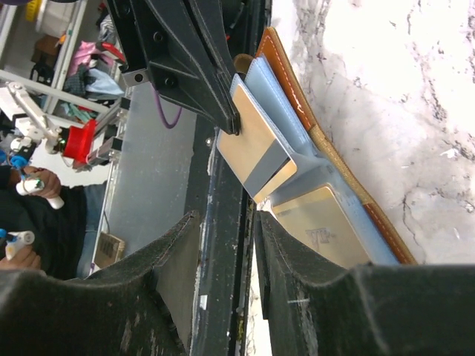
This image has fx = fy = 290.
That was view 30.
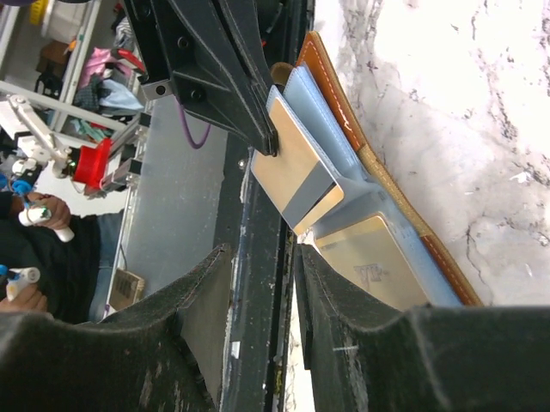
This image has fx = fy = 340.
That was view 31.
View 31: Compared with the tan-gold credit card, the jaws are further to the left in the image.
